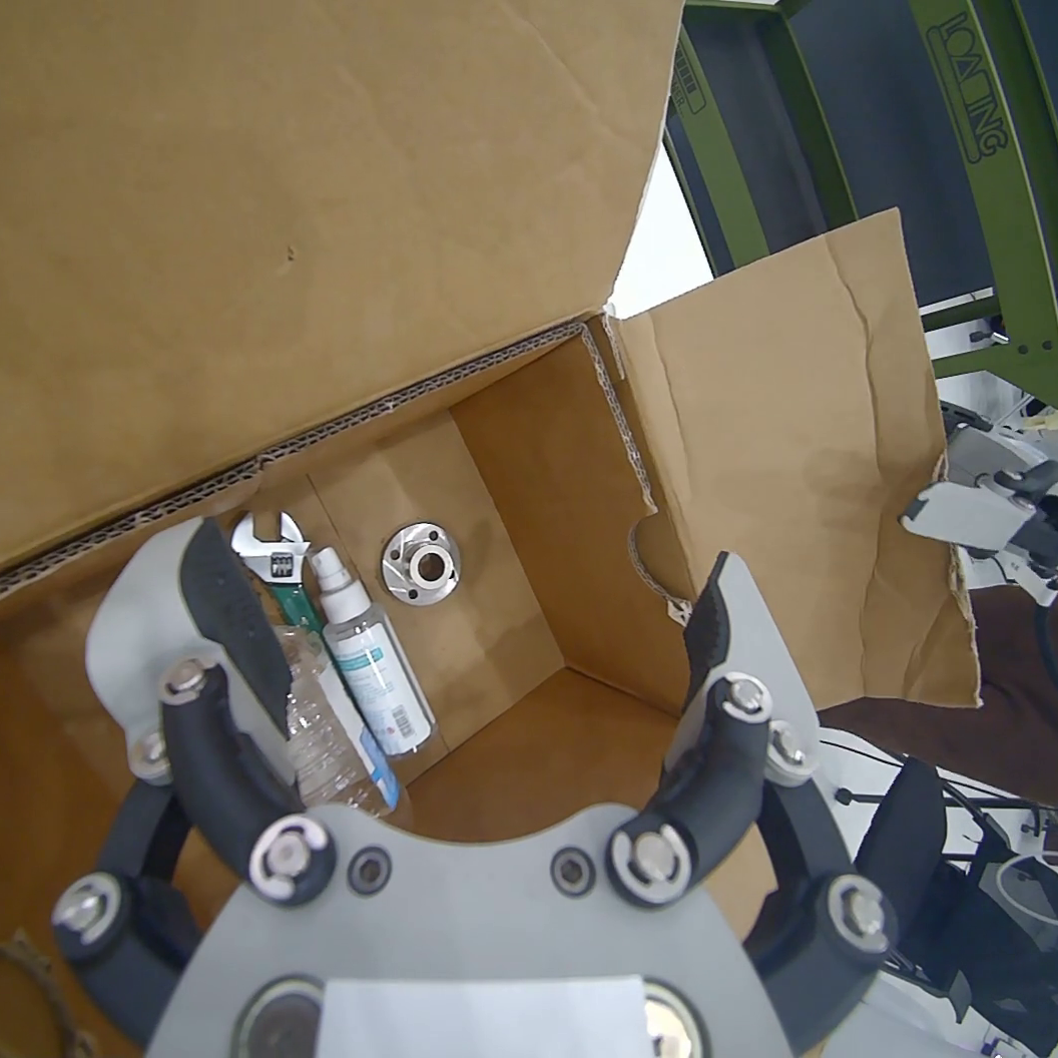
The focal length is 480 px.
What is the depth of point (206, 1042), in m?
0.048
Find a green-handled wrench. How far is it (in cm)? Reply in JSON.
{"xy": [270, 560], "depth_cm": 27.4}
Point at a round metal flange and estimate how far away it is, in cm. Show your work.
Position in the image: (420, 566)
Edge pixels: (388, 591), (453, 539)
Size in the image = sqrt((453 - 388)**2 + (591 - 539)**2) = 83 px
True size ~ 5.5 cm
Distance = focal length * true size / size in the image = 480 * 5.5 / 83 = 31.8 cm
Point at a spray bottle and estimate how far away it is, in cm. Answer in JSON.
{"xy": [365, 651], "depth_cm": 28.2}
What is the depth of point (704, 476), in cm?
22.4
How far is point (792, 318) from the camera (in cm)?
20.4
